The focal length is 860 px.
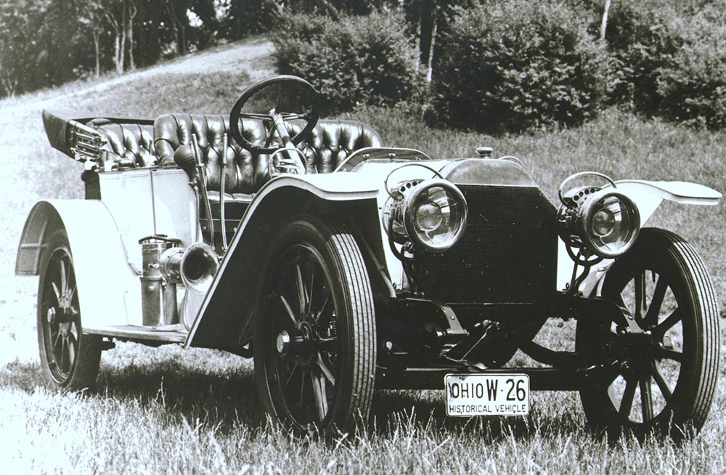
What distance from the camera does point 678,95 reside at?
48.8ft

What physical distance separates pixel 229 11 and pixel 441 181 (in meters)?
40.7

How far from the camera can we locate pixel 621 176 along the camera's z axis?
1175 centimetres

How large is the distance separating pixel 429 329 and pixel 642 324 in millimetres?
1003

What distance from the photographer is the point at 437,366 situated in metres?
3.59

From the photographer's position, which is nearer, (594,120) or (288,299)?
(288,299)

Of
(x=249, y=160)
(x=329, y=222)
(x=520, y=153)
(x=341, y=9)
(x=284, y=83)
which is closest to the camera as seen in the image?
(x=329, y=222)

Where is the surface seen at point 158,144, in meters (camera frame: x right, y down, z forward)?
(-1.43, -0.65, 6.01)

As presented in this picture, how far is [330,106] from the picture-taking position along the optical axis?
19125mm

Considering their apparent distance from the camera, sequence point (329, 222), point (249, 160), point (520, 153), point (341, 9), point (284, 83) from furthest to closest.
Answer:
1. point (341, 9)
2. point (520, 153)
3. point (249, 160)
4. point (284, 83)
5. point (329, 222)

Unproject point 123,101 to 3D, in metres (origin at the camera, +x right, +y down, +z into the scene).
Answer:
(-6.52, -3.71, 23.33)

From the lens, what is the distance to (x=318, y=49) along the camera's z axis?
20500 mm

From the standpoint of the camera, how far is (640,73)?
15.9m

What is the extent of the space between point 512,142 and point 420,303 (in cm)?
1088

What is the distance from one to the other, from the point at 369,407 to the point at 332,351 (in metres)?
0.35

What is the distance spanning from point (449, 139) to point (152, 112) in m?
10.5

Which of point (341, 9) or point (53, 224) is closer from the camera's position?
point (53, 224)

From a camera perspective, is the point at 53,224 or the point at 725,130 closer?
the point at 53,224

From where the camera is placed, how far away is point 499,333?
379cm

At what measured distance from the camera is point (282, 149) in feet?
15.3

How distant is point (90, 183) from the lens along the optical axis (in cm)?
580

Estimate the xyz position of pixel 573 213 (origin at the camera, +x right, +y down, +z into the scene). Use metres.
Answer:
(0.87, -0.10, 3.54)

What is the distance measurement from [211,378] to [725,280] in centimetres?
510
